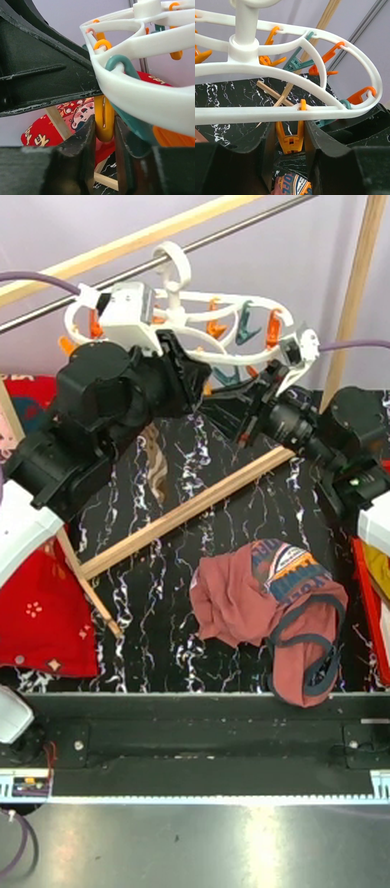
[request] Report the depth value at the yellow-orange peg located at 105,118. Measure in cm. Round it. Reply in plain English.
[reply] The z-distance from the camera to the yellow-orange peg located at 105,118 is 13 cm.
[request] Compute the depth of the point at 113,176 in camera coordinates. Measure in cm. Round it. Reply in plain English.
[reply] The distance between the lens and the point at 113,176 is 51 cm.
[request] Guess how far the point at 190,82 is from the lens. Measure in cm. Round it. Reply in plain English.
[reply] In camera coordinates, the point at 190,82 has a depth of 60 cm.
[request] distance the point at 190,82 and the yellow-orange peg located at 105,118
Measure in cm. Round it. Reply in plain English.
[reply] Taking depth into account, the point at 190,82 and the yellow-orange peg located at 105,118 are 60 cm apart.
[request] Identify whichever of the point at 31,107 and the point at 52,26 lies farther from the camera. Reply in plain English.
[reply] Between the point at 52,26 and the point at 31,107, the one that lies farther from the camera is the point at 52,26.
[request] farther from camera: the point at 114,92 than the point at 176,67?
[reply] No
